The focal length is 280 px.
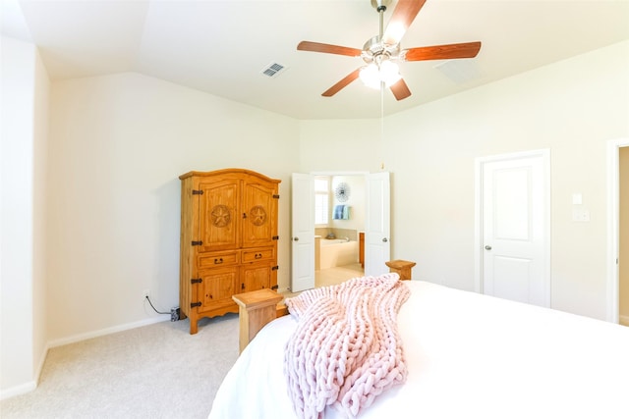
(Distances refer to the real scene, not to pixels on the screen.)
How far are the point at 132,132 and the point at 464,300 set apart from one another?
3477mm

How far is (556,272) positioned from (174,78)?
4587mm

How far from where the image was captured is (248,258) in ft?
10.8

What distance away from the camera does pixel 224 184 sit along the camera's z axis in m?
3.12

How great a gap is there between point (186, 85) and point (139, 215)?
5.33ft

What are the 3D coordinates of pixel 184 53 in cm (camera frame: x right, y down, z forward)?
(-125, -150, 268)

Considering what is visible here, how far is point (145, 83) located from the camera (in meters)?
3.11

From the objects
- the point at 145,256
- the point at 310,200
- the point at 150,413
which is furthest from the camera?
the point at 310,200

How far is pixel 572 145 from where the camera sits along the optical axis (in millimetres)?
2750

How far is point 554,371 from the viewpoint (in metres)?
0.98

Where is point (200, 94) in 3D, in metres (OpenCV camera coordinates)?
(-1.42, -1.44, 3.51)

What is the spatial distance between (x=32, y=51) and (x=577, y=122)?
4656 mm

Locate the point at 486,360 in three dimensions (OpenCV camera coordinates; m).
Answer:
(0.64, 0.56, 1.03)

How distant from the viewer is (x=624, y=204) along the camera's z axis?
3033mm

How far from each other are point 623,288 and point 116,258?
541 centimetres

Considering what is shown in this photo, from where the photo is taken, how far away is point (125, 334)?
286 centimetres

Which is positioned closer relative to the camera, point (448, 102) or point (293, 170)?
point (448, 102)

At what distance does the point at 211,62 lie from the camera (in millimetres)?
2846

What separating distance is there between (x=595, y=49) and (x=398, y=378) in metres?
3.53

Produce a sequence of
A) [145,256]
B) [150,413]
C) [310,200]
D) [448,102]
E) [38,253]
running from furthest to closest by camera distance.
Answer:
1. [310,200]
2. [448,102]
3. [145,256]
4. [38,253]
5. [150,413]

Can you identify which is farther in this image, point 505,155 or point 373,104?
point 373,104

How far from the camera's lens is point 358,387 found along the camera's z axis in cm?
84
